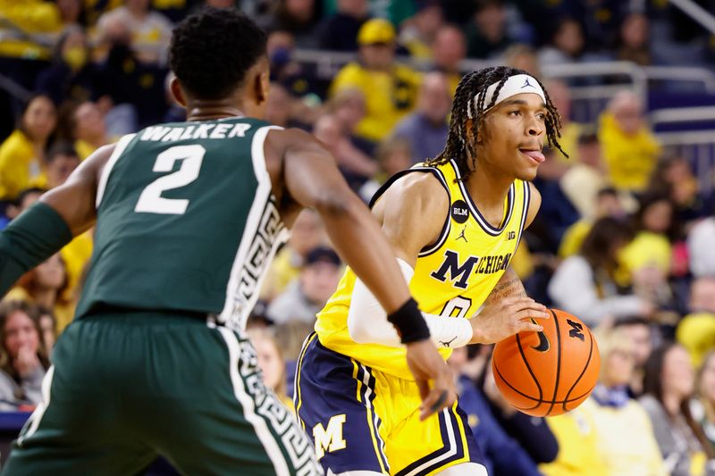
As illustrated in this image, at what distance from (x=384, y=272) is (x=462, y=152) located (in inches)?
115

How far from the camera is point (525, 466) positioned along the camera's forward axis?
11940mm

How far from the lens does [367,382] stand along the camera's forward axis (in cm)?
784

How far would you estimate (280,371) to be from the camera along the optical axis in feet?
37.1

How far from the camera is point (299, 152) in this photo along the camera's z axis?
5.62 m

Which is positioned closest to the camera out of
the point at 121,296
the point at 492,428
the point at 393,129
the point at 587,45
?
the point at 121,296

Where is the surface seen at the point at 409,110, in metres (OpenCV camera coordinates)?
(0.54, -1.31, 21.34)

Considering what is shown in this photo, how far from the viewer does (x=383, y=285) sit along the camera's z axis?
541 centimetres

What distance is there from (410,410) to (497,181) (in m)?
0.95

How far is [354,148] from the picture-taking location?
19276 mm

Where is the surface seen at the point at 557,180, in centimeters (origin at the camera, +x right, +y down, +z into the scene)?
(196, -56, 2043)

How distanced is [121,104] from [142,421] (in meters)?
13.7

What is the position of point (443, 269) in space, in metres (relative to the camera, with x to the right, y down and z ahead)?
(0.32, 0.12, 7.73)

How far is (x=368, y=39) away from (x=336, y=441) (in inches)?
542

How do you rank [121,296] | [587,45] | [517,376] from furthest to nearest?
1. [587,45]
2. [517,376]
3. [121,296]

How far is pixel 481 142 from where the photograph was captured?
8120mm

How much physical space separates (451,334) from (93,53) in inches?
461

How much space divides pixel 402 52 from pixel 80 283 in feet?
36.0

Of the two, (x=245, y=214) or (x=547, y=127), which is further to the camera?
(x=547, y=127)

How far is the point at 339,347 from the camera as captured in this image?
7884 millimetres

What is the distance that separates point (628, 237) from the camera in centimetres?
1789

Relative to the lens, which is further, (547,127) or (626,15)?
(626,15)

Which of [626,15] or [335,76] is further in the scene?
[626,15]
